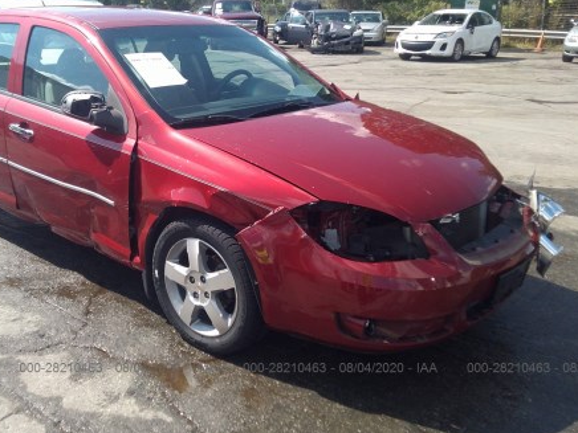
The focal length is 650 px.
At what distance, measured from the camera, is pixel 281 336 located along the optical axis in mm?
3545

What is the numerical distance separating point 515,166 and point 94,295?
493cm

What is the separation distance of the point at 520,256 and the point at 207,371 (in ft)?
5.32

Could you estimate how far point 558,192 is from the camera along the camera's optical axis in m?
6.22

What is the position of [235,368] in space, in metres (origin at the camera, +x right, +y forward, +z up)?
(-0.27, 3.23, -0.76)

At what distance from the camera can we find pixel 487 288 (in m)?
3.06

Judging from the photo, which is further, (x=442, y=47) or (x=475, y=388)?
(x=442, y=47)

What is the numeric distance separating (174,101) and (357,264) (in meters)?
1.47

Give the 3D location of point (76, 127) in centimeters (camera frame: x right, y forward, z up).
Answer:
(-122, 363, 51)

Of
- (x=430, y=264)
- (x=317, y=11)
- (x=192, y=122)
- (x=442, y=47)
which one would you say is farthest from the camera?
(x=317, y=11)

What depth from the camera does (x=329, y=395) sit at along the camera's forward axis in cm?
306

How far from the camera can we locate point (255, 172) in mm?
2989

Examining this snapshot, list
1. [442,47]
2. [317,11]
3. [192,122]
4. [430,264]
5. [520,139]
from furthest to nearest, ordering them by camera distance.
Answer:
[317,11]
[442,47]
[520,139]
[192,122]
[430,264]

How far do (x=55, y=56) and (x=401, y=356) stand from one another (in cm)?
272

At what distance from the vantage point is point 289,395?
3036mm

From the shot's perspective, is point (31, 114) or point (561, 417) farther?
point (31, 114)

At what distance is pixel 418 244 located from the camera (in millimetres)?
2902

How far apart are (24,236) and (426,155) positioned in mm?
3180

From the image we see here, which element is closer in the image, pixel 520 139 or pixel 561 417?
pixel 561 417

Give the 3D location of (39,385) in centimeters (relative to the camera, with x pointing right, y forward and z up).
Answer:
(-118, 300, -81)

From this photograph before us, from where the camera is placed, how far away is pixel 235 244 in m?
3.02

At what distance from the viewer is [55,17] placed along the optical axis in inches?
158

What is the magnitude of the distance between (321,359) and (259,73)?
191 cm
